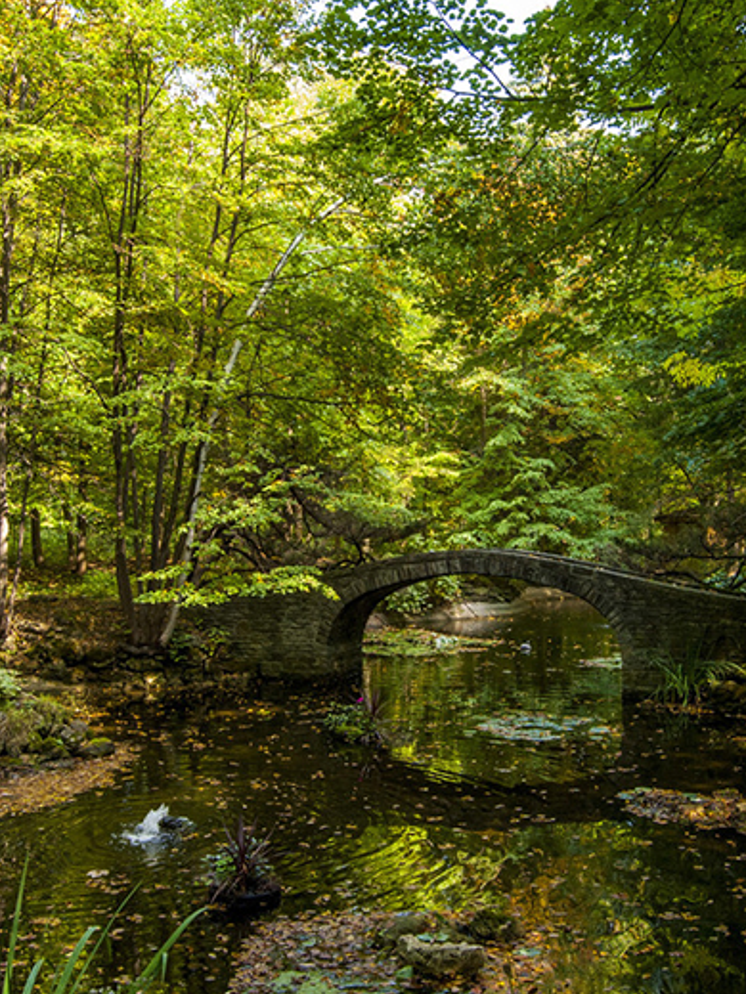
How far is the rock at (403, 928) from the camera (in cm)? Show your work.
Opposite edges: (376, 940), (429, 917)
Physical span ~ 32.4 cm
Span in the image = sqrt((429 - 376)**2 + (940 - 917)**2) = 58 px
Focal length ~ 770 px
Depth = focal length * physical span / span in the image = 770 * 32.4 / 58 = 430.1 cm
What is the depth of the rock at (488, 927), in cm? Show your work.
Opposite edges: (462, 929), (521, 932)
Physical span ~ 34.4 cm
Span in the image = sqrt((521 - 462)**2 + (932 - 929)**2) = 59 px
Depth = focal length * physical span / span in the image = 770 * 34.4 / 59 = 448.9 cm
